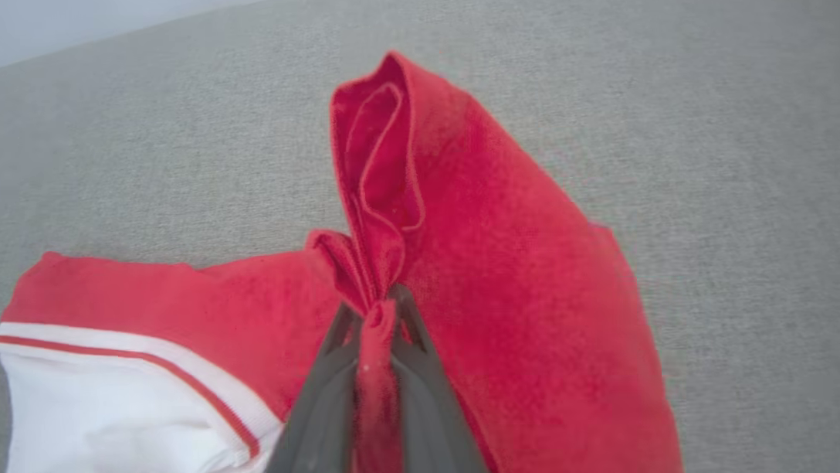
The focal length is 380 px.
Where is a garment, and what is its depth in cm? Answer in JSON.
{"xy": [525, 258], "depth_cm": 16.5}
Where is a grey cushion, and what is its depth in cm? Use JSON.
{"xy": [686, 90], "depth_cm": 20.5}
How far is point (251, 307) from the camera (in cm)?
17.8
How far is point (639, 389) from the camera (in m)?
0.145
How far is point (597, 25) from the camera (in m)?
0.237
